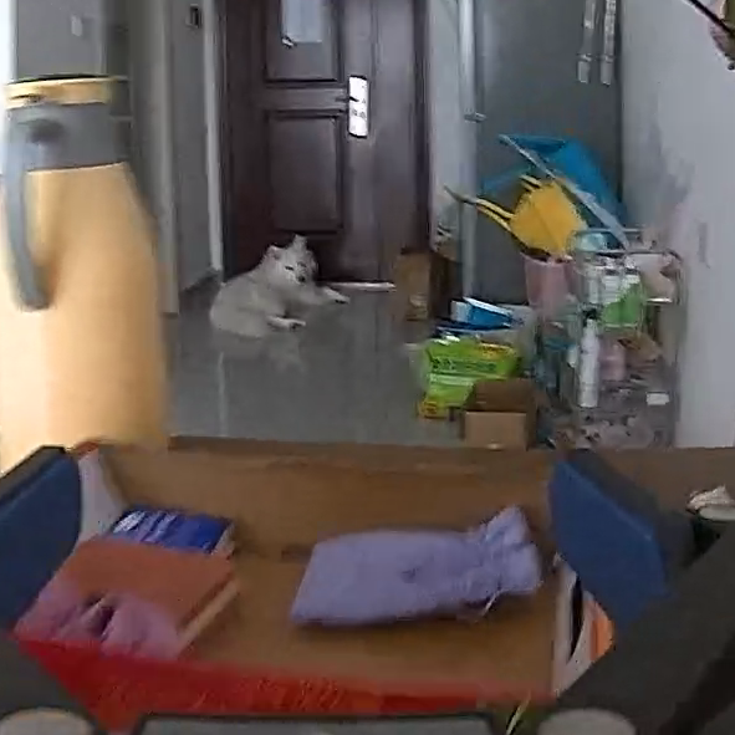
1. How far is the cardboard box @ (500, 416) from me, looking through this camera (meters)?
About 2.27 m.
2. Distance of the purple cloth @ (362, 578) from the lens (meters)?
About 0.49 m.
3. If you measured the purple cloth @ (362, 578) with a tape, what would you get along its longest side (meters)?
About 0.14 m.
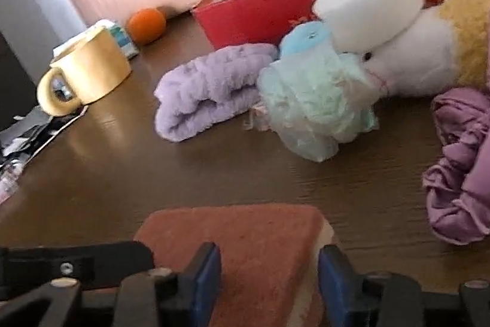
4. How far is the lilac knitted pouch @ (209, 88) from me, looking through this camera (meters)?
About 0.33 m.
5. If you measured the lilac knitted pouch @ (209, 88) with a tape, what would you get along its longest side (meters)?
About 0.11 m.
